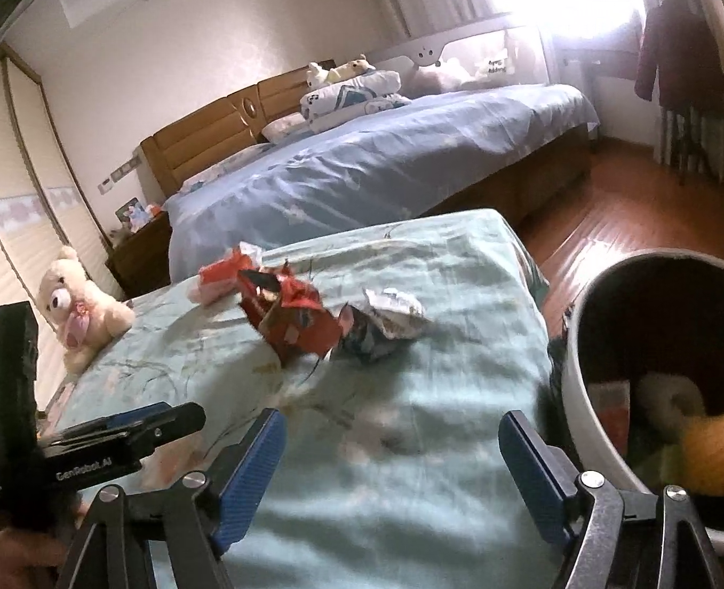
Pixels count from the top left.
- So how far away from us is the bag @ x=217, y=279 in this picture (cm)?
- 38.7 centimetres
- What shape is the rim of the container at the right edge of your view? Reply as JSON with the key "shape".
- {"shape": "round"}
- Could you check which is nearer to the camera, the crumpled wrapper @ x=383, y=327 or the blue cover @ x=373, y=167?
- The crumpled wrapper
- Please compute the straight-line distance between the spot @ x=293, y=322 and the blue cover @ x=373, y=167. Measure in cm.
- 54.3 centimetres
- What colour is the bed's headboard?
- Brown
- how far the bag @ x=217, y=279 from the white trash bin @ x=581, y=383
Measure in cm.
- 39.2 centimetres
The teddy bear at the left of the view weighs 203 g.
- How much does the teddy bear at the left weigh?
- 203 g
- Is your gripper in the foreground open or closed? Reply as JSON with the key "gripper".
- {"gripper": "open"}
